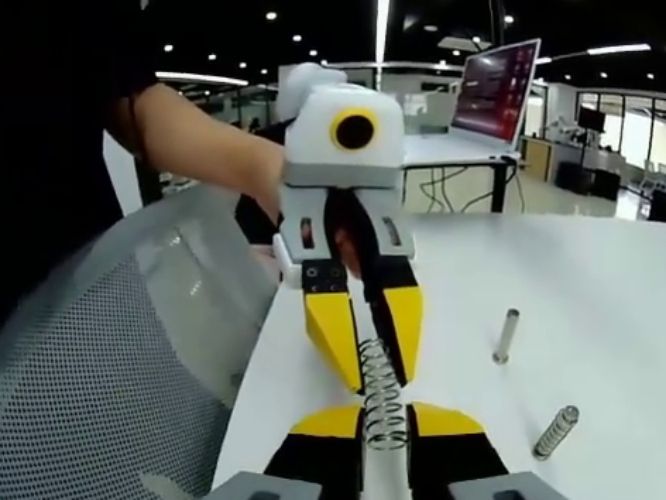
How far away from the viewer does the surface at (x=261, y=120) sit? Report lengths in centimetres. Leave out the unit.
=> 531
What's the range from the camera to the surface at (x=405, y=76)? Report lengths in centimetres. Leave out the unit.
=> 499
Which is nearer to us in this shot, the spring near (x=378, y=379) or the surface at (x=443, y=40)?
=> spring near (x=378, y=379)
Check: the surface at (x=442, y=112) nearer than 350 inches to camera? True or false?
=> True
